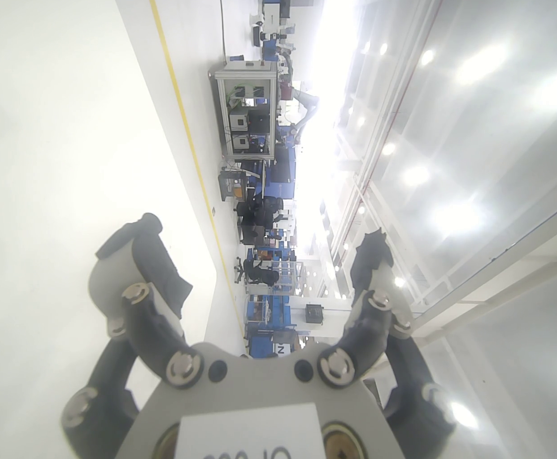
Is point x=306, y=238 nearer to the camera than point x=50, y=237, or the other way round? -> point x=50, y=237
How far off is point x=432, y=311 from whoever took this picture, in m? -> 5.12 m
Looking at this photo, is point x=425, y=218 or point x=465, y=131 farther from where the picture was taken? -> point x=425, y=218
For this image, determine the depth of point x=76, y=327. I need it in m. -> 0.26 m
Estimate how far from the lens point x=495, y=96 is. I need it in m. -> 4.59 m
